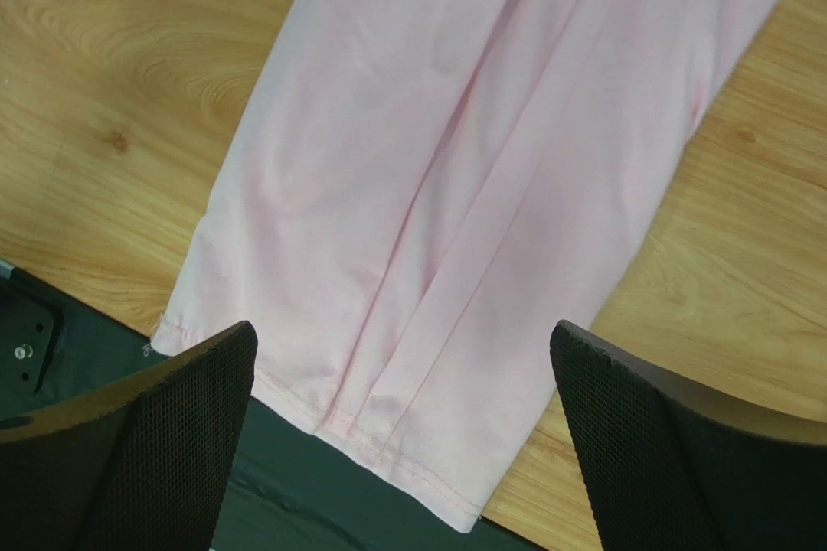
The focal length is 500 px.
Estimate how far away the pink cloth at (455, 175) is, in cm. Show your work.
Physical span ~ 24.1 cm
Edge pixels: (264, 70), (624, 269)
Span in the image = sqrt((624 - 264)**2 + (269 - 70)**2) = 411 px
Depth = focal length * physical span / span in the image = 500 * 24.1 / 411 = 29.3 cm
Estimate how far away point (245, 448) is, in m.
0.331
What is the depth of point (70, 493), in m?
0.069
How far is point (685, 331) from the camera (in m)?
0.269
